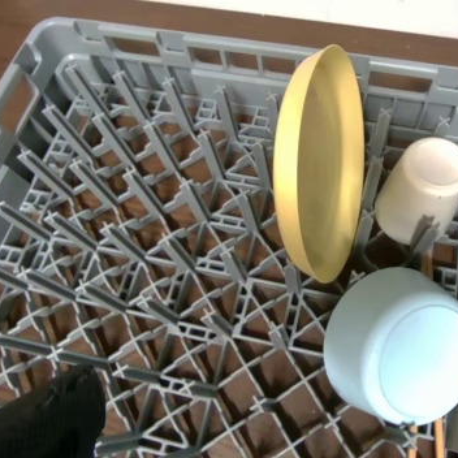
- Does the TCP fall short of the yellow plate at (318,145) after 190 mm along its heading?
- yes
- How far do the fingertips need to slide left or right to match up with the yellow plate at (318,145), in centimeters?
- right 2.6 cm
